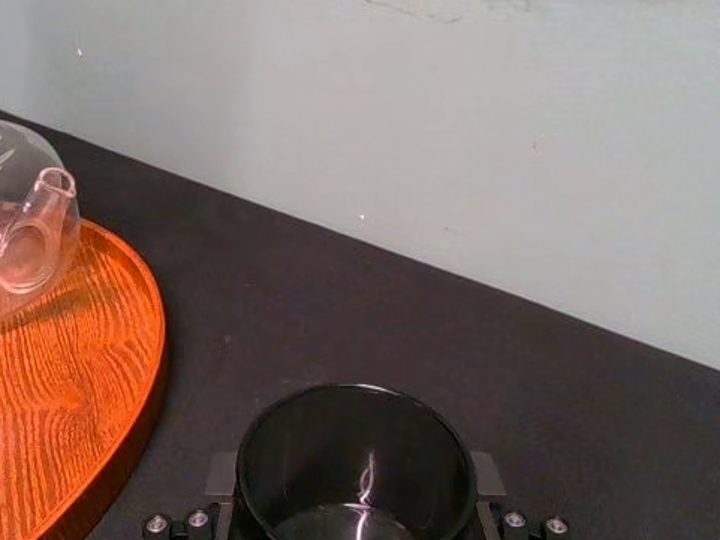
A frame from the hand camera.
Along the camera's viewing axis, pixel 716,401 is 283 mm out.
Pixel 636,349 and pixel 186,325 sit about 237 mm from each other.
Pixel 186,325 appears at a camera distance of 302 mm.
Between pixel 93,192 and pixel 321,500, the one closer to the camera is pixel 321,500.
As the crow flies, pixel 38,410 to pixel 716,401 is 306 mm.
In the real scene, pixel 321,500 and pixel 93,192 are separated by 337 mm, point to point.
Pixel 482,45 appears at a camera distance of 321 mm.
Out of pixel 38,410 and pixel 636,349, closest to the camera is pixel 38,410.
